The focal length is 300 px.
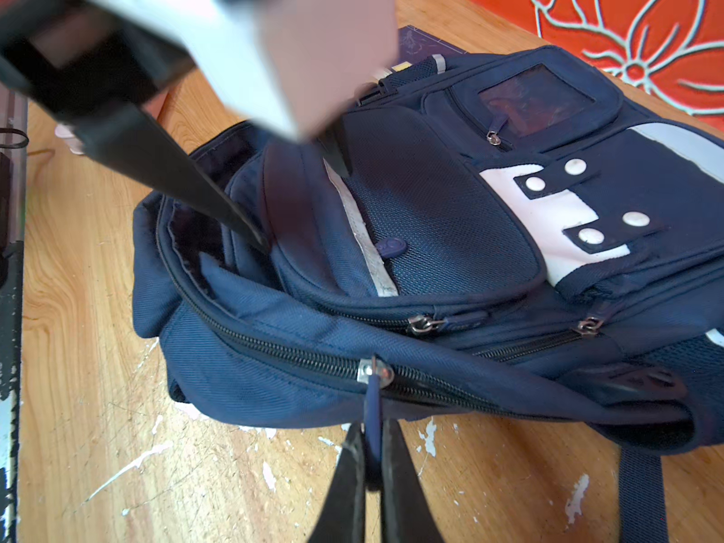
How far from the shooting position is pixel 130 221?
1.029ft

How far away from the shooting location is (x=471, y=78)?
0.315 meters

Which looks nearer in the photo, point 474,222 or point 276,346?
point 276,346

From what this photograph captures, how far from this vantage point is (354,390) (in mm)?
116

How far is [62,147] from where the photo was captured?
0.381 meters

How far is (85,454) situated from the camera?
0.212 metres

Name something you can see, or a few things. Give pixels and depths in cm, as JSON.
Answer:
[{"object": "metal slider", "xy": [375, 371], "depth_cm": 10.6}, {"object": "student bag", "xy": [443, 225], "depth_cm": 18.2}]

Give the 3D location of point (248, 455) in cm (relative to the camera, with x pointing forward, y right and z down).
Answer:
(20.5, -7.4, 11.2)

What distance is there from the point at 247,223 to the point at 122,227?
0.252 meters

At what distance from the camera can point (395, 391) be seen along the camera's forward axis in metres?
0.115

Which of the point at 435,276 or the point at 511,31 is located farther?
the point at 511,31

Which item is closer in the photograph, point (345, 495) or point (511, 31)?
point (345, 495)

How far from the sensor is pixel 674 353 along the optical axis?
0.154 m

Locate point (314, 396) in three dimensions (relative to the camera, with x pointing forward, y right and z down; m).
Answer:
(0.122, -0.019, 0.046)

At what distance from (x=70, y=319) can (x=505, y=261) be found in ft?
1.111

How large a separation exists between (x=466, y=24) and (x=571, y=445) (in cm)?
58.5

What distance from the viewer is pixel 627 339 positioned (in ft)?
0.493

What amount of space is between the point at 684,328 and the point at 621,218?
7.6 cm
